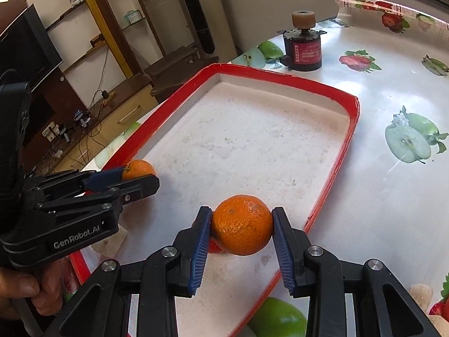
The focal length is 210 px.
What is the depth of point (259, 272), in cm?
13.6
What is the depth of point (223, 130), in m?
0.229
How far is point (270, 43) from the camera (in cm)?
32.1
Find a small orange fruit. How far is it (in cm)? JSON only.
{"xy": [241, 224], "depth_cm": 10.1}
